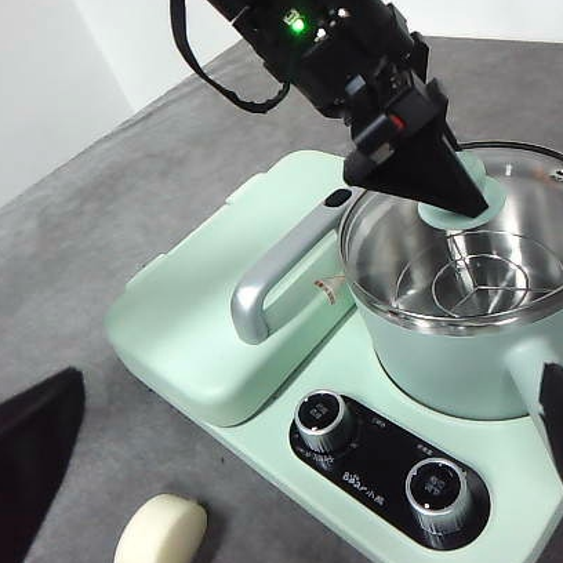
Fingertips to the pot @ (482,349), what's the distance? 224 millimeters.
